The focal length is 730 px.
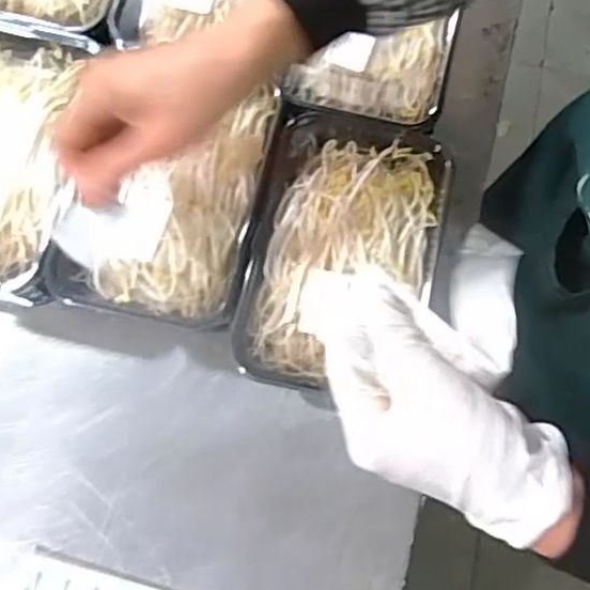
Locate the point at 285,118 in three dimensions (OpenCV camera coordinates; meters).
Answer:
(-0.005, -0.126, 0.500)

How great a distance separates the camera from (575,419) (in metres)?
0.584

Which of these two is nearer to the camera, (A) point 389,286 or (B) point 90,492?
(A) point 389,286

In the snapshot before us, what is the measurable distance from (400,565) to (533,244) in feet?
0.852

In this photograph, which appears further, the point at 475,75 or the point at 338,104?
the point at 475,75

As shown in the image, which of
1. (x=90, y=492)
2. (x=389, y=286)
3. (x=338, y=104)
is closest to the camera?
(x=389, y=286)

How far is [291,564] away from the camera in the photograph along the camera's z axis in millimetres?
586

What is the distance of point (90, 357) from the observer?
0.605 meters

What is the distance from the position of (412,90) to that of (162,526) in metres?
0.373

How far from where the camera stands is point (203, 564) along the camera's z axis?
0.589 m

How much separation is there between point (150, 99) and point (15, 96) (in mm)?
193

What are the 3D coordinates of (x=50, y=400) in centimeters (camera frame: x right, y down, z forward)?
(-18.3, 7.4, 60.6)

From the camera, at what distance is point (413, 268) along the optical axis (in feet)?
1.582

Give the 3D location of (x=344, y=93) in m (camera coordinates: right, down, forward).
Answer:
(0.036, -0.146, 0.505)

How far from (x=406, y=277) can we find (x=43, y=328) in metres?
0.300

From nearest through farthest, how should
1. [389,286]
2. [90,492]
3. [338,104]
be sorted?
[389,286], [338,104], [90,492]

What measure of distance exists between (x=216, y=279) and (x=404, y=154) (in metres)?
0.152

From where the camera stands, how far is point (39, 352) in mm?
608

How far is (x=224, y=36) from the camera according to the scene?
35.3 cm

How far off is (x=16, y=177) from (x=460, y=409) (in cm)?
33.8

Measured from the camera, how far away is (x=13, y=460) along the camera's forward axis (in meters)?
0.603

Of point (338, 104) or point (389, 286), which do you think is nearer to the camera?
point (389, 286)

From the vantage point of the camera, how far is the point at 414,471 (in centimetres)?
33.8
